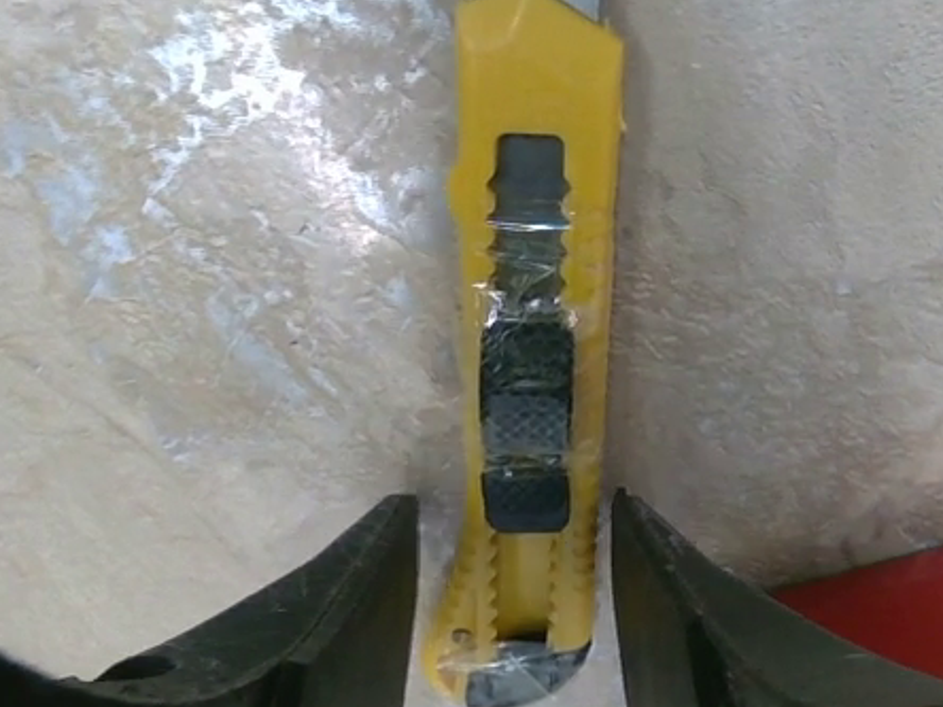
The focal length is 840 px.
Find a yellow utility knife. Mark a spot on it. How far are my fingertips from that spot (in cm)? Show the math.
Where the fingertips would meet: at (510, 512), depth ≈ 14.9 cm
Yellow utility knife: at (540, 64), depth ≈ 10.8 cm
Ahead = object depth − fingertip depth = 10.8 − 14.9 = -4.1 cm
Right of the fingertips ≈ 0.4 cm
Down from the fingertips ≈ -6.3 cm
Total distance = √(ahead² + right² + down²) = √((-4.1)² + 0.4² + (-6.3)²) = 7.5 cm
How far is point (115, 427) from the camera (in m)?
0.15
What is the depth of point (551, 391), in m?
0.13
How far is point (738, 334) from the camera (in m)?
0.14
